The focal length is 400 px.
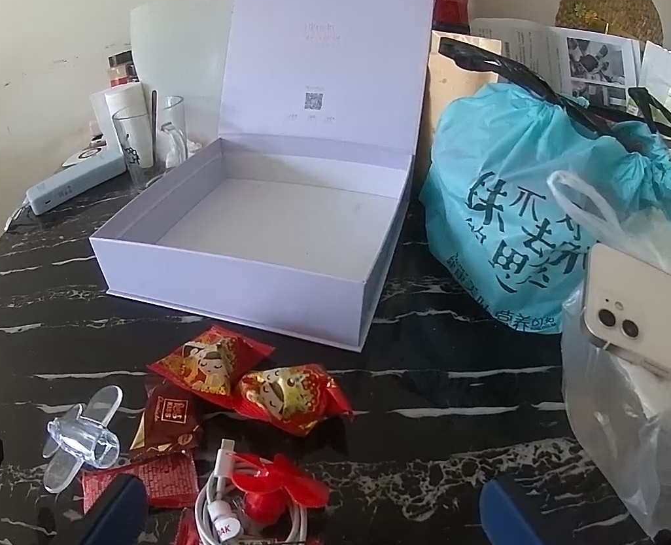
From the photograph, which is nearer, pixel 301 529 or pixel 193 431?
pixel 301 529

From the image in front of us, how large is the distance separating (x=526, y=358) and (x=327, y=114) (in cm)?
30.6

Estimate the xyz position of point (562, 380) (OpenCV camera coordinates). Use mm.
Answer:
(166, 69, 250)

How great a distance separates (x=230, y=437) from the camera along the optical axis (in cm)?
21.4

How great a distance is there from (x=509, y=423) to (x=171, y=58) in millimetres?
541

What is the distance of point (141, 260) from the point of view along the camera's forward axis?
0.902ft

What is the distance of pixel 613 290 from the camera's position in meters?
0.175

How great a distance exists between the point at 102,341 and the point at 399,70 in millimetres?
374

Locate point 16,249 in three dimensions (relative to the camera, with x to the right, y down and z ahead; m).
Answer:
(-0.391, -0.053, 0.388)

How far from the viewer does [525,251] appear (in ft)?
0.777

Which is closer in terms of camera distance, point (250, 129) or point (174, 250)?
point (174, 250)

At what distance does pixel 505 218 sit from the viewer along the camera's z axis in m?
0.237

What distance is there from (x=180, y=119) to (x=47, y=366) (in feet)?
1.006

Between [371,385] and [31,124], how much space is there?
824mm

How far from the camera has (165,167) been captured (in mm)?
432

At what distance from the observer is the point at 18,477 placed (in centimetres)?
17.5

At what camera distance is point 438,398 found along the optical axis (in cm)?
24.0

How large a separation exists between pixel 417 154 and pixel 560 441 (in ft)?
1.018

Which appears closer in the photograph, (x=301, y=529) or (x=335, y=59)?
(x=301, y=529)

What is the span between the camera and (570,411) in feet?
0.719

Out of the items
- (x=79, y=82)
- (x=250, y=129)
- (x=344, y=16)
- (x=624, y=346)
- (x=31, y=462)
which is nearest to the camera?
(x=624, y=346)

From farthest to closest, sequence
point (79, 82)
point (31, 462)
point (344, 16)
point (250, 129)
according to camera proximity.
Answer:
point (79, 82), point (250, 129), point (344, 16), point (31, 462)

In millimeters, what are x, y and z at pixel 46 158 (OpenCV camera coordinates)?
(-581, -274, 655)
